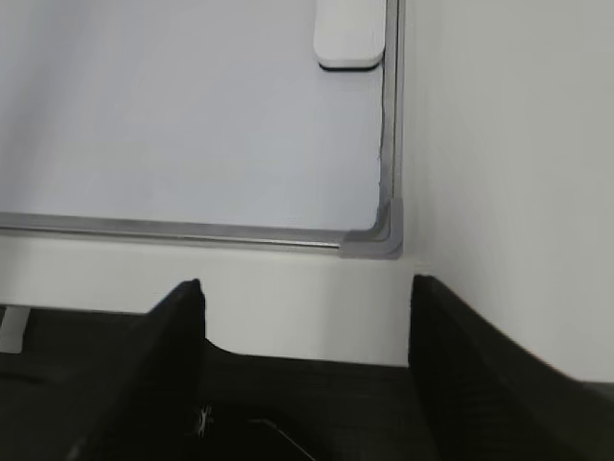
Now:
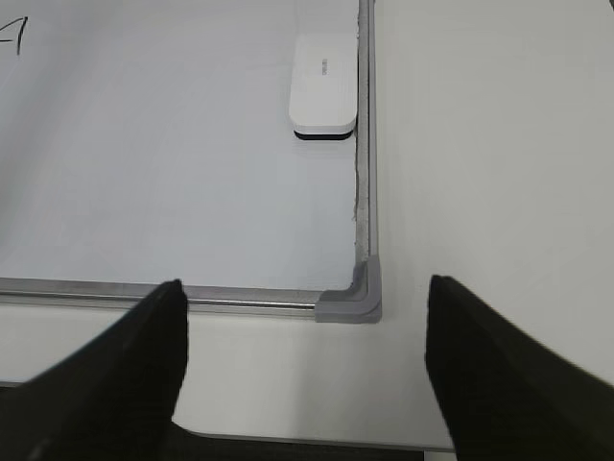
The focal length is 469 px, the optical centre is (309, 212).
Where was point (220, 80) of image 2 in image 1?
[241, 1]
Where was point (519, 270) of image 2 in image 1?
[537, 211]
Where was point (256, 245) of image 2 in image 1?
[283, 183]
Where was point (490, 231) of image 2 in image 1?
[512, 172]
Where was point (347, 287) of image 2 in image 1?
[371, 227]
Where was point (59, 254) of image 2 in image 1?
[98, 190]
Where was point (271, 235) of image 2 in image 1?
[297, 174]
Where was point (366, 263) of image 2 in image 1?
[389, 204]
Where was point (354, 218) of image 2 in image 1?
[379, 158]
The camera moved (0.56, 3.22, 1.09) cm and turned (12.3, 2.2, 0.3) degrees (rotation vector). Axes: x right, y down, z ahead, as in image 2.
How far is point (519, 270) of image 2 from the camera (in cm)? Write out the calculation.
Match in image 1: (537, 211)
Lens distortion: small
Corrected for the turn = (537, 211) rotated by (-12.3, -2.2, -0.3) degrees = (520, 311)
Shift in y = 311 - 270 = 41 px
Pixels from centre = 311 - 212 = 99 px
Depth = (focal length * move down - pixels from centre * move ahead) / shift = (469 * 3.22 - 99 * 1.09) / 41 = (1510.18 - 107.91) / 41 = 1402.27 / 41 = 34.2 cm
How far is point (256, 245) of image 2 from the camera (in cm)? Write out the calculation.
Match in image 1: (283, 183)
Lens distortion: small
Corrected for the turn = (283, 183) rotated by (-12.3, -2.2, -0.3) degrees = (265, 285)
Shift in y = 285 - 245 = 40 px
Pixels from centre = 285 - 212 = 73 px
Depth = (focal length * move down - pixels from centre * move ahead) / shift = (469 * 3.22 - 73 * 1.09) / 40 = (1510.18 - 79.57) / 40 = 1430.61 / 40 = 35.8 cm
